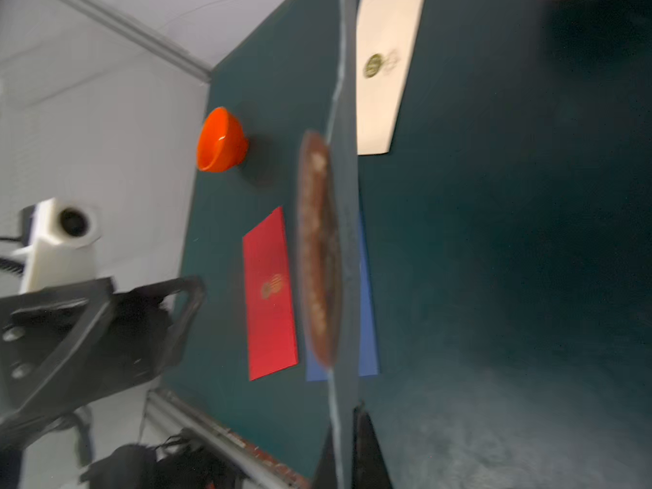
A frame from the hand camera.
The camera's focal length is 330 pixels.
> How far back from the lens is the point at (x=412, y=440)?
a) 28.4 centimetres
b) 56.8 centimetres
a) 28.4 centimetres
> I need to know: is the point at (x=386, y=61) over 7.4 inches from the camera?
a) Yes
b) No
a) Yes
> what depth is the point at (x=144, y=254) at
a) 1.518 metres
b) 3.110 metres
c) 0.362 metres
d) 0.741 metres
d) 0.741 metres
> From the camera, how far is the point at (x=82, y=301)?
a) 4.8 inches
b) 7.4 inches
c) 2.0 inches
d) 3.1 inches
b) 7.4 inches
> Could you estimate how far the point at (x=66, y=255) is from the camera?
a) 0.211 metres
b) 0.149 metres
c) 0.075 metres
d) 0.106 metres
a) 0.211 metres
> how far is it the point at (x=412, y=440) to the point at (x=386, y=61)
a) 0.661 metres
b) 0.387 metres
b) 0.387 metres
